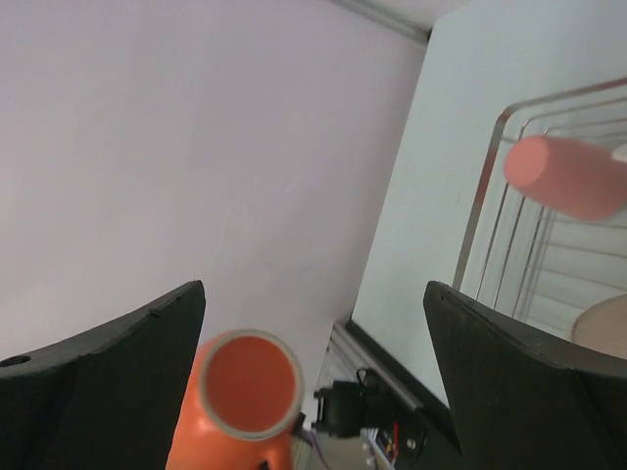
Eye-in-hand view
Question: From the jaws, how far left or right is the pink cup? Reply in plain English.
Answer: 245 millimetres to the right, more or less.

Question: By how much should the gripper move forward to bring its tips level with the pink cup? Reply in plain English.
Answer: I'd say 191 millimetres.

